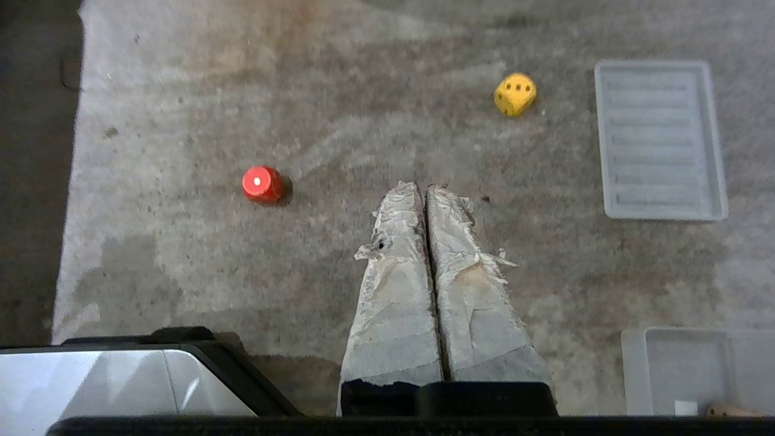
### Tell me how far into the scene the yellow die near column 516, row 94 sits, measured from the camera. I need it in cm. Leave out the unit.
62

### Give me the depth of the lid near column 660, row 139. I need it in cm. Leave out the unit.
64

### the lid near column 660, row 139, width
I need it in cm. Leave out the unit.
19

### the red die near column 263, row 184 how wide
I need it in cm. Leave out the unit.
7

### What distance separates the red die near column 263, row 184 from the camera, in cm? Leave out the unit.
62

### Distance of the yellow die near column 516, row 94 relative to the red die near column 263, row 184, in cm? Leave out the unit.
43

